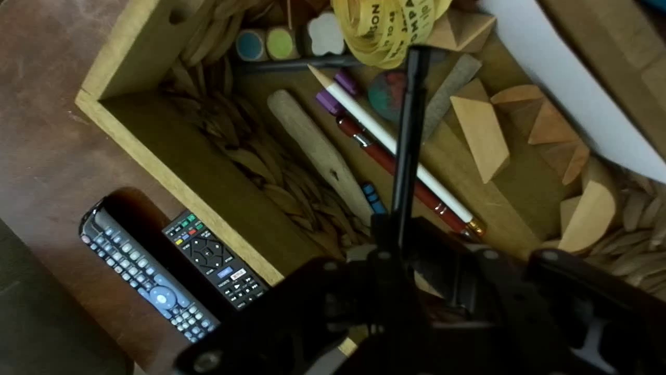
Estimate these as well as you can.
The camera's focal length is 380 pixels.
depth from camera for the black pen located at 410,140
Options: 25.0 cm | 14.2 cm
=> 14.2 cm
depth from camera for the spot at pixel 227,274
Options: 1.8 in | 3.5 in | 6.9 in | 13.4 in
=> 13.4 in
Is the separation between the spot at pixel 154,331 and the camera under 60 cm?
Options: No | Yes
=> Yes
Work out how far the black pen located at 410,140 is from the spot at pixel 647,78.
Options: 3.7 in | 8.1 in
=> 3.7 in
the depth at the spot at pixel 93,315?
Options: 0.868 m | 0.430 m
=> 0.430 m
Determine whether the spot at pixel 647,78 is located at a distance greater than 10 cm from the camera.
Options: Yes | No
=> Yes
